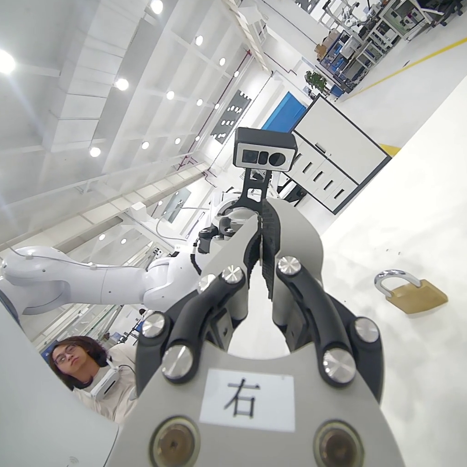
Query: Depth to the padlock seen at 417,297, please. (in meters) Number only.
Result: 0.203
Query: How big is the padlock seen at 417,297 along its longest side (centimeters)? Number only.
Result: 6.2
